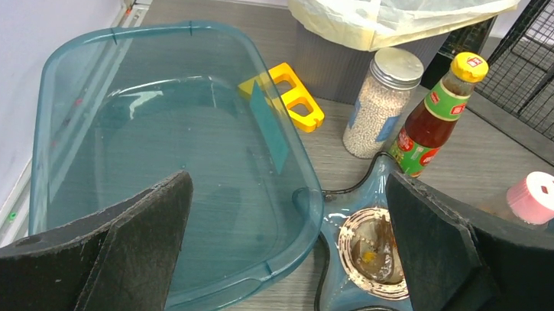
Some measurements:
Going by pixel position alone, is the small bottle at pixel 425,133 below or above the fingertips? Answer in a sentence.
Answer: The small bottle at pixel 425,133 appears above the fingertips in the picture.
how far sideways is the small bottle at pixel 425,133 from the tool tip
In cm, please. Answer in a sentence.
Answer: To line the gripper up with the small bottle at pixel 425,133, it needs to move 14.6 centimeters right.
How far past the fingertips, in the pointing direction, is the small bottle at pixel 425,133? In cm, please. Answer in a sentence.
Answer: Ignoring sideways offset, the small bottle at pixel 425,133 is ahead of the fingertips along the approach axis by 16.3 centimeters.
